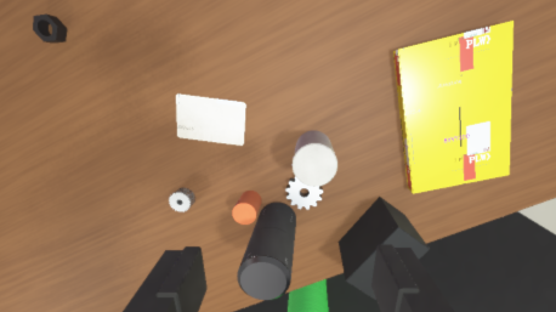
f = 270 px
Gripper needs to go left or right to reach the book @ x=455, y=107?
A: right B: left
A
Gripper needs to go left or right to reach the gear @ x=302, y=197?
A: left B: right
B
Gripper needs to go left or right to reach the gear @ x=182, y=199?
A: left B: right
A
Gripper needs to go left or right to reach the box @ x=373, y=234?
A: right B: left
A
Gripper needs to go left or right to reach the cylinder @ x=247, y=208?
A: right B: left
B
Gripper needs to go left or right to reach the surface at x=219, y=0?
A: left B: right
A
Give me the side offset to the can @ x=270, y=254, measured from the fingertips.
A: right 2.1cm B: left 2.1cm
B
